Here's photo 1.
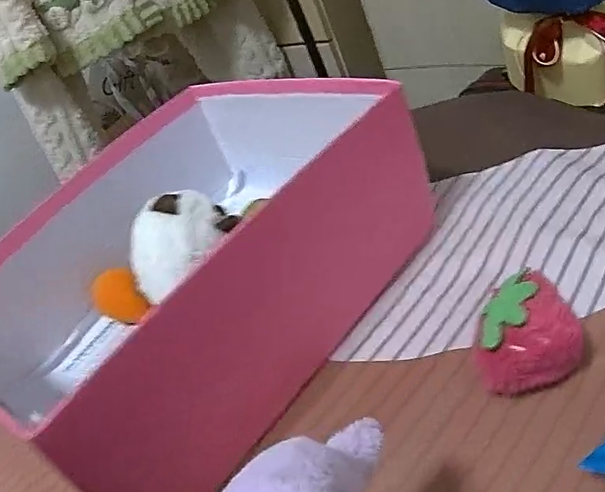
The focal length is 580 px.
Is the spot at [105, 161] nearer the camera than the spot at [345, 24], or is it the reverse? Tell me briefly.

Should be the spot at [105, 161].

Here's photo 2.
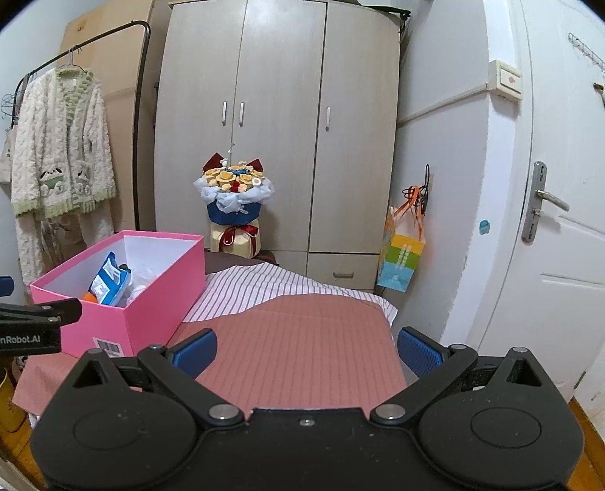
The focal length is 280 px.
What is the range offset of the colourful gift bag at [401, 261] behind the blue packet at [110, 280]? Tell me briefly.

The colourful gift bag at [401, 261] sits 49.6 centimeters further back.

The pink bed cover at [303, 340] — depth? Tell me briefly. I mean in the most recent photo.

Depth: 43.9 centimeters.

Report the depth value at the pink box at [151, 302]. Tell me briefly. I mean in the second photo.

I'd say 33.2 centimeters.

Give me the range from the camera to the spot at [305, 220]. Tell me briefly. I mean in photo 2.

That's 123.3 centimeters.

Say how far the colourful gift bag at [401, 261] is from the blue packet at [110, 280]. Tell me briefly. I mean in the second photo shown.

About 79.2 centimeters apart.

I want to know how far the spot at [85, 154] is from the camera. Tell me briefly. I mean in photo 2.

90.6 centimeters, roughly.

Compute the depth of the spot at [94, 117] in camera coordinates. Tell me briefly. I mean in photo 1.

Roughly 118.6 centimeters.

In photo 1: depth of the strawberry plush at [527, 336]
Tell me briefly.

It's about 26.9 centimeters away.

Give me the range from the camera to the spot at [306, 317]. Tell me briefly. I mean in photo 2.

Estimated at 50.3 centimeters.

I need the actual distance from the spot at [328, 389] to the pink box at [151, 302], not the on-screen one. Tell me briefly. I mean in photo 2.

Straight line: 25.9 centimeters.

